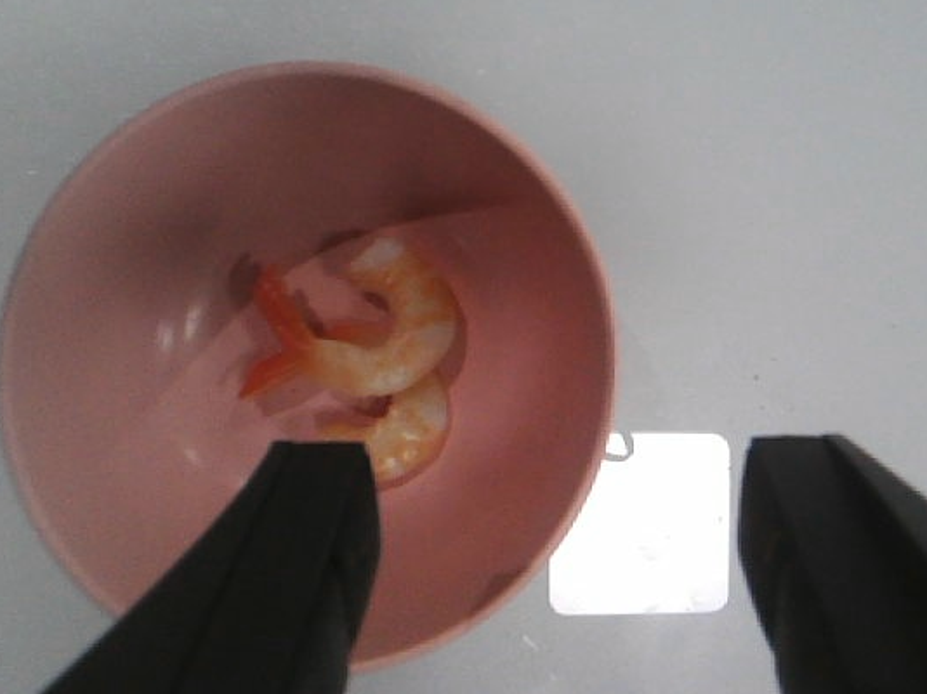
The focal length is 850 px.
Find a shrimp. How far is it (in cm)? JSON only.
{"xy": [403, 439], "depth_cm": 24.0}
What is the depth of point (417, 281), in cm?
23.9
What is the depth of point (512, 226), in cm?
22.0
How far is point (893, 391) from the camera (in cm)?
26.3
